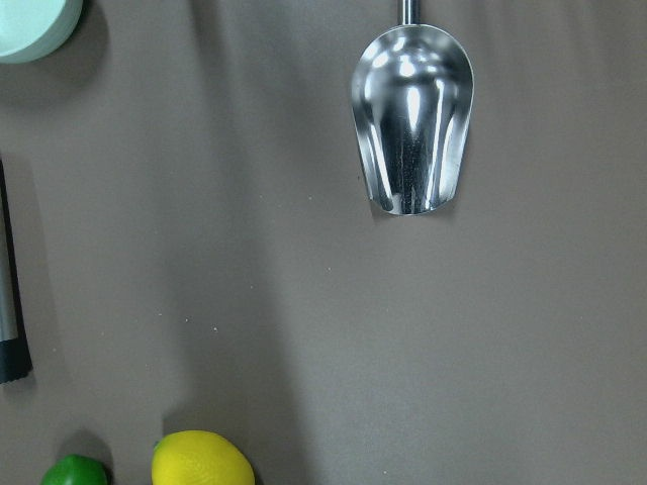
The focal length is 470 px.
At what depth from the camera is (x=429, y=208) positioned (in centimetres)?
38.8

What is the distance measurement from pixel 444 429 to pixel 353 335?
4.41 inches

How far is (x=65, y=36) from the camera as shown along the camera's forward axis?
39.4 centimetres

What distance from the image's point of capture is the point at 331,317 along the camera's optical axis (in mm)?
408

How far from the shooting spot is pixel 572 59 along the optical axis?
40.0cm

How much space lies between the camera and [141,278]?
416mm

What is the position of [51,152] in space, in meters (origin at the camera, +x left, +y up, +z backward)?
(0.247, 0.080, -0.421)

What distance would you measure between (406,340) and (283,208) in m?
0.157

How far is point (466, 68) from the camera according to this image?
363 millimetres

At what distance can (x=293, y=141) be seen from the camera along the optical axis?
16.20 inches

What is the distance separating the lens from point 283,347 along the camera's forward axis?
409mm

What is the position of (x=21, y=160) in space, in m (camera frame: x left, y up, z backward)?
(0.275, 0.073, -0.423)

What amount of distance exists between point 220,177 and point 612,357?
0.371m

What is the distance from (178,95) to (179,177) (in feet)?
0.240

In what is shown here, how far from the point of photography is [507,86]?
1.321 feet

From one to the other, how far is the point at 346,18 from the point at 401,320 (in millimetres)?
269

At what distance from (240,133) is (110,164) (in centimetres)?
12.0

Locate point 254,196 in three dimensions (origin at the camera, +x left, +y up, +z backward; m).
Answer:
(0.062, 0.039, -0.412)
